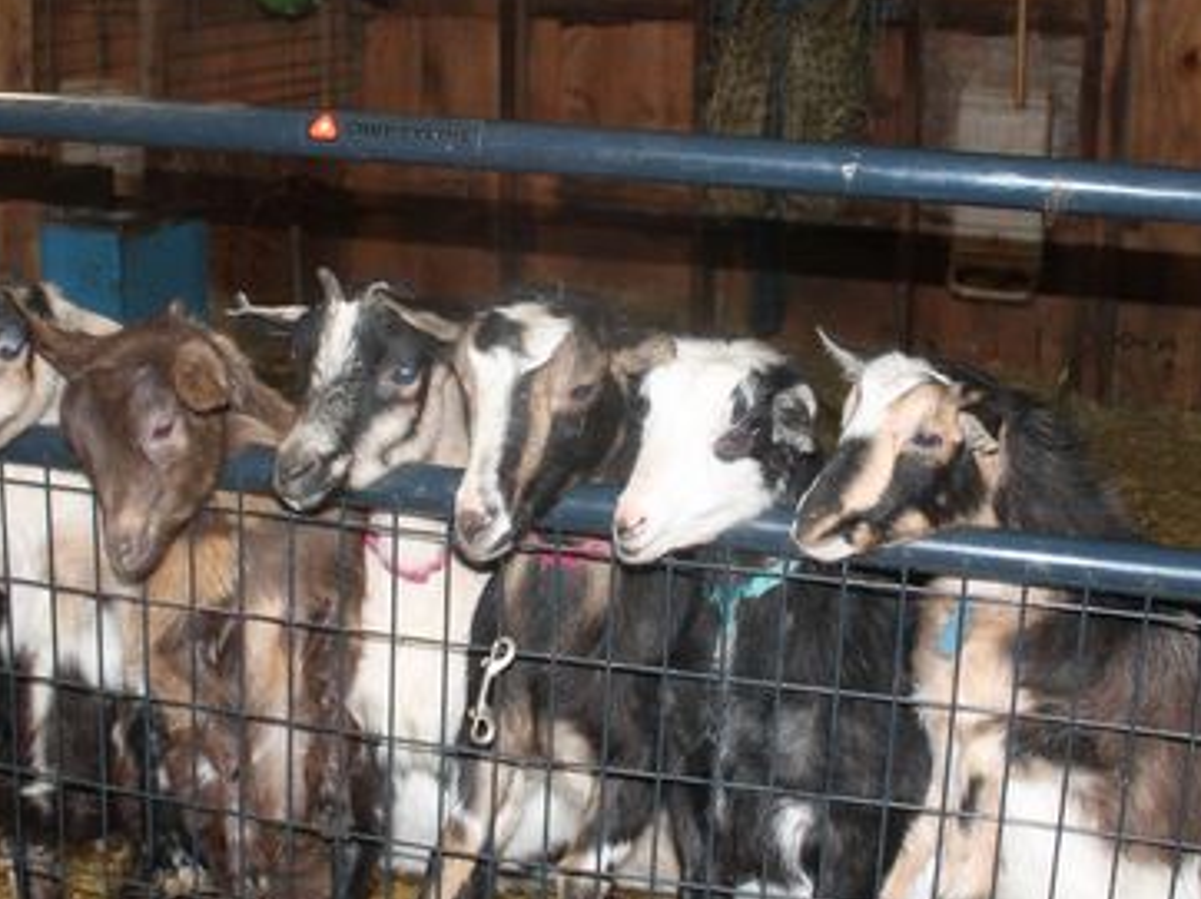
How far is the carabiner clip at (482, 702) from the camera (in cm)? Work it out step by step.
Endpoints: (502, 637), (478, 747)
True span ≈ 15.5 cm
Span in the image = sqrt((502 - 478)^2 + (747 - 637)^2) = 113 px
Focal length ≈ 1810 px
Distance = focal length * true span / span in the image = 1810 * 15.5 / 113 = 248.3 cm
